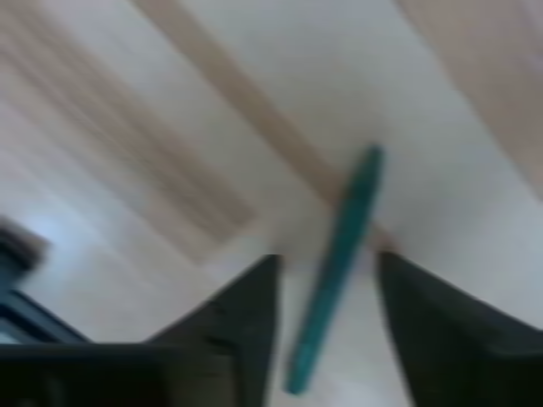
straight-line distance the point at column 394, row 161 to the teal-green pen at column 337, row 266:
0.036 meters
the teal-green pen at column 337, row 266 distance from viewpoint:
0.110 meters
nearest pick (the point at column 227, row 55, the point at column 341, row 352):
the point at column 227, row 55
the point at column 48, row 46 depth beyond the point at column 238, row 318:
0.026 meters
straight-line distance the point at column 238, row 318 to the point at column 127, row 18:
0.073 meters
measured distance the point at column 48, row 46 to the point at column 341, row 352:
0.123 meters
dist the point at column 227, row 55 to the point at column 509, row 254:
0.095 meters
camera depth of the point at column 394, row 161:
0.094 meters
